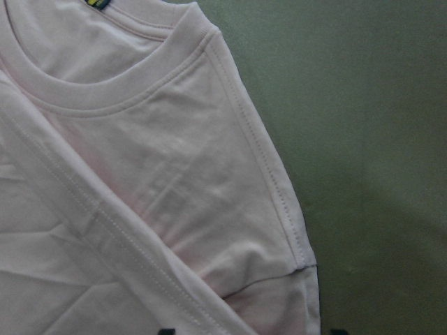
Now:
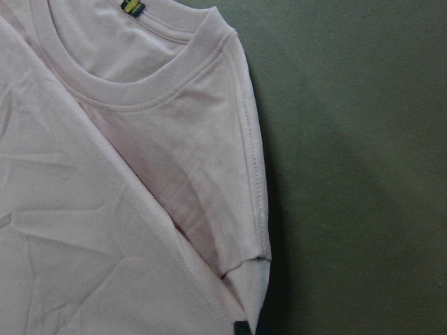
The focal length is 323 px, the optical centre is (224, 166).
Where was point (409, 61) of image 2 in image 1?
out of view
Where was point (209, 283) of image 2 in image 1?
out of view
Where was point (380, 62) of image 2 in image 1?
out of view
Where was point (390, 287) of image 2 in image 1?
out of view
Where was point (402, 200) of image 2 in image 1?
out of view
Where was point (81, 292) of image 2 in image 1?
out of view
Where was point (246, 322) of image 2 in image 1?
out of view
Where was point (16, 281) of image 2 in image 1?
out of view
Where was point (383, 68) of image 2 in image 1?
out of view
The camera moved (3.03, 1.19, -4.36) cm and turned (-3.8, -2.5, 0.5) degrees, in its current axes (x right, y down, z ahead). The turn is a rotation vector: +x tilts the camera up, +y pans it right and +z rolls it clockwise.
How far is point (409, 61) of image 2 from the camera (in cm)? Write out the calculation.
Same point in image 1: out of view, so can't triangulate
Estimated depth ≈ 18.4 cm
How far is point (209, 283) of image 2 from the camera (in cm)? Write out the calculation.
Same point in image 1: out of view, so can't triangulate
Estimated depth ≈ 18.4 cm
